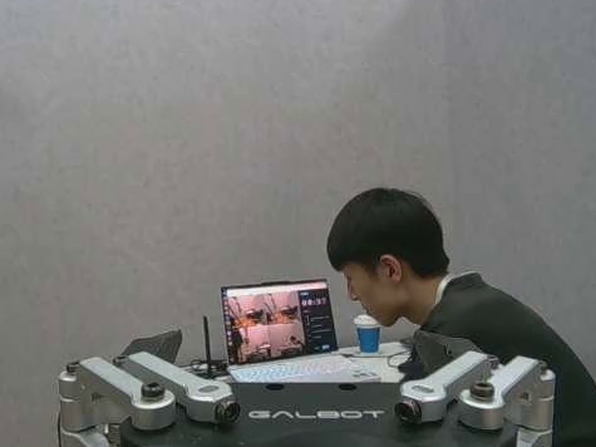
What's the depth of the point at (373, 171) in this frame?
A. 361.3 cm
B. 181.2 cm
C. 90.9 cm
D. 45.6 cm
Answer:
B
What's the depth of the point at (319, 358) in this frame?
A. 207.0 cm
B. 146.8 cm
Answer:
B
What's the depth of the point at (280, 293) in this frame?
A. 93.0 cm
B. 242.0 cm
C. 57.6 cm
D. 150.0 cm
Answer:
D
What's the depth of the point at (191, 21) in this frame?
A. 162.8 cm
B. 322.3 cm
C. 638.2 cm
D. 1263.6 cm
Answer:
A
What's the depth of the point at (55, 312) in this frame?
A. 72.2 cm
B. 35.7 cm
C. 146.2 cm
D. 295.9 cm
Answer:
C
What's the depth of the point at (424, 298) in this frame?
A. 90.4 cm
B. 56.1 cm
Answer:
A
